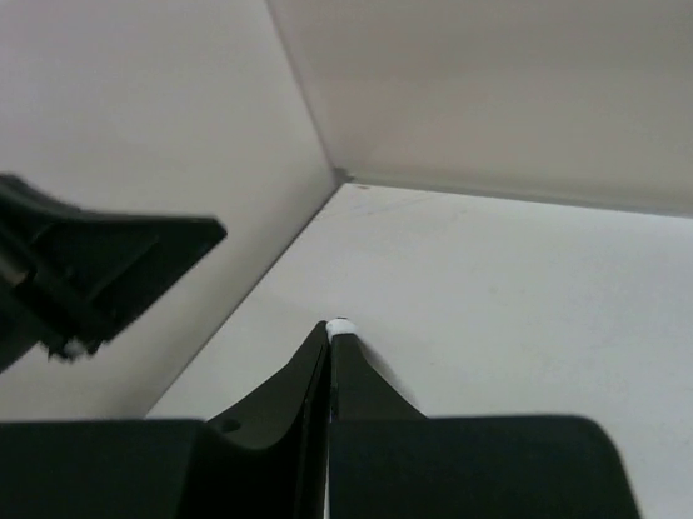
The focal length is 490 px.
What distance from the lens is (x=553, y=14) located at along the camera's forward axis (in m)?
0.643

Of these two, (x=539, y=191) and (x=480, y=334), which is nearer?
(x=480, y=334)

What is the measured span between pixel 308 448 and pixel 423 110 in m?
0.893

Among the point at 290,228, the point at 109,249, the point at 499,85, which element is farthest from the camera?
the point at 290,228

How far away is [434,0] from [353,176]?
17.88 inches

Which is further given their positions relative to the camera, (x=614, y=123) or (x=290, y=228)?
(x=290, y=228)

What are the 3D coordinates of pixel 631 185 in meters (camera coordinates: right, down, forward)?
(0.441, -0.115, 0.756)

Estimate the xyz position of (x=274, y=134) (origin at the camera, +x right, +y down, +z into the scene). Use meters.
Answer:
(-0.144, -0.250, 0.988)

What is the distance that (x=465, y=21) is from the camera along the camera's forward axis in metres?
0.714

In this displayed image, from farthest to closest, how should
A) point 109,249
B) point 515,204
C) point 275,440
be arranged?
point 515,204
point 109,249
point 275,440

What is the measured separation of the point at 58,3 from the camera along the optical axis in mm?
635

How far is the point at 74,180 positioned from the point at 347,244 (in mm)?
454

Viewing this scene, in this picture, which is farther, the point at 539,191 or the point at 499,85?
the point at 539,191

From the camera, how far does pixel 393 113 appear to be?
92.0 cm

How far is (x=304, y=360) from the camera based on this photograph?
111mm

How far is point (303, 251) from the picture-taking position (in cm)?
94.8

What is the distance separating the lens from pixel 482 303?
71.8 cm

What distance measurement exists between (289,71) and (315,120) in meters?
0.116

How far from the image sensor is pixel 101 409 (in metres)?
0.782

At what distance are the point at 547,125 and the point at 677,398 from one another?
1.420ft

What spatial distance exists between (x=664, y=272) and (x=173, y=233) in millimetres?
650

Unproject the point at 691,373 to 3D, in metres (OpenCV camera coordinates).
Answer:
(0.392, 0.129, 0.548)

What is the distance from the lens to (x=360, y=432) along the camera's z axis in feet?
0.110
